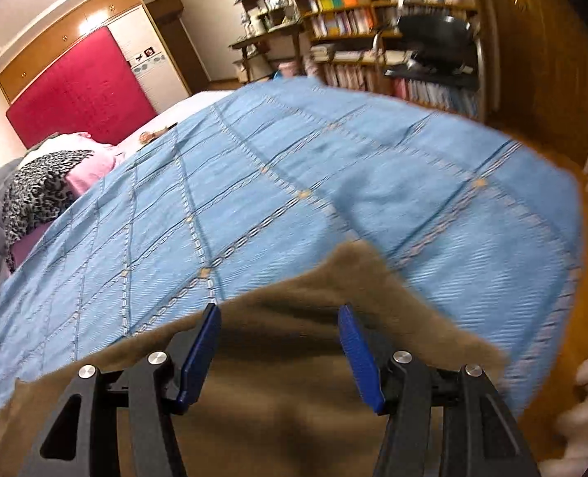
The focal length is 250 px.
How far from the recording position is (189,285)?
0.251 metres

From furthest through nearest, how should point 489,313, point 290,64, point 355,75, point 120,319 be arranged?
point 290,64 > point 355,75 > point 120,319 > point 489,313

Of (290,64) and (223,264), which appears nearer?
(223,264)

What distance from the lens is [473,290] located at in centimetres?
14.6

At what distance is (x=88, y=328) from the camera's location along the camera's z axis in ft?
0.862

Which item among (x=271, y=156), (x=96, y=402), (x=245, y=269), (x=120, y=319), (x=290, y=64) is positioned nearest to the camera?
(x=96, y=402)

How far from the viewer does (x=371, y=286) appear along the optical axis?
0.142 m

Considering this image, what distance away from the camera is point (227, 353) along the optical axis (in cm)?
14.9

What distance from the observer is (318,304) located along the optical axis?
0.146 metres

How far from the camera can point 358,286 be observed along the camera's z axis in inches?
5.71

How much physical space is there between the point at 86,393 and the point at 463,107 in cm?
202.9

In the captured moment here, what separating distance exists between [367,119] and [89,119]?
3.580 meters

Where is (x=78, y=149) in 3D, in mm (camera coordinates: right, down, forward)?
(-1375, -592, 1107)

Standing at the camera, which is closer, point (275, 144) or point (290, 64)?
point (275, 144)

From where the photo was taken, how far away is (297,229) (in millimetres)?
235

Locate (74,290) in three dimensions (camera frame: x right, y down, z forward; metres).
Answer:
(-0.417, 0.097, 0.339)

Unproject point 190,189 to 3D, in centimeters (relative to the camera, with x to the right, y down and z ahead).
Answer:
(-17.5, -8.5, 40.1)

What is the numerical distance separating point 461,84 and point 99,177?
178.7 centimetres

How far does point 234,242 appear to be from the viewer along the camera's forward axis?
26.9cm

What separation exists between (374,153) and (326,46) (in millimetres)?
2259

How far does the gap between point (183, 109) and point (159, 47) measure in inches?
87.56

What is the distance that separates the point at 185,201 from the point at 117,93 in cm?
339.3

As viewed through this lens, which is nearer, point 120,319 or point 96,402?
point 96,402
